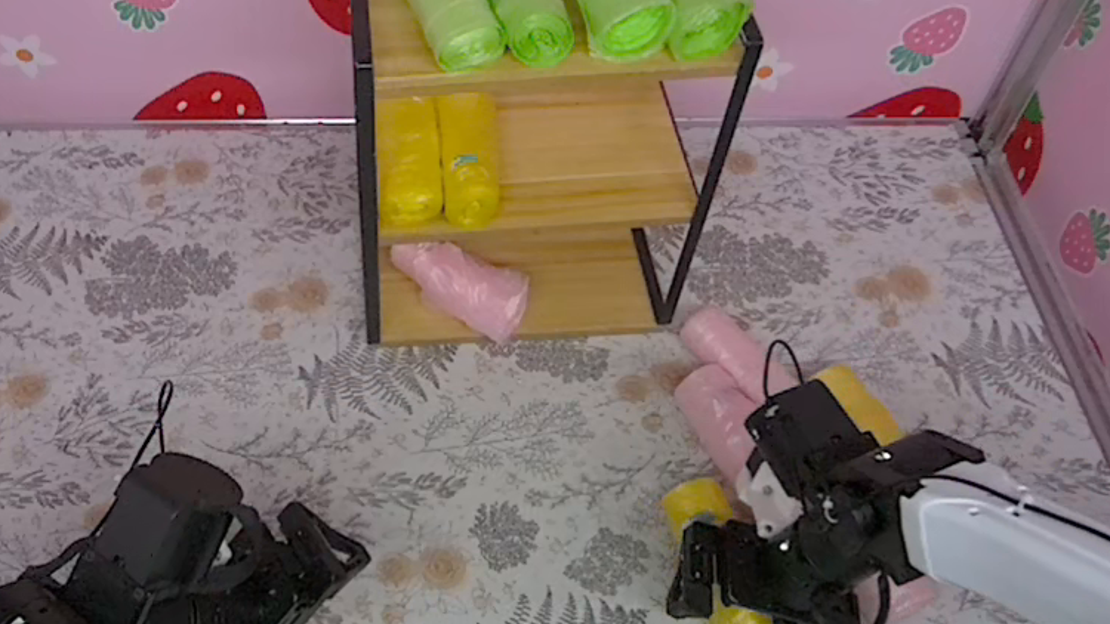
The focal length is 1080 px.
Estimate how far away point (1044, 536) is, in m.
0.550
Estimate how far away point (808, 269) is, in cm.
111.1
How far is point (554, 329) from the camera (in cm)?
105.8
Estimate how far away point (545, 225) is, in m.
0.926
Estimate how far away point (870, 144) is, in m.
1.221
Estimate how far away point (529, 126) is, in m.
0.986
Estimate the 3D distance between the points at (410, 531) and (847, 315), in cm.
48.7
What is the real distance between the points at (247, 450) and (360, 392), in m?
0.116
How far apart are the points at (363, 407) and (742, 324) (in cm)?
38.3
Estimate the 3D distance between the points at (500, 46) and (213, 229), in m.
0.472
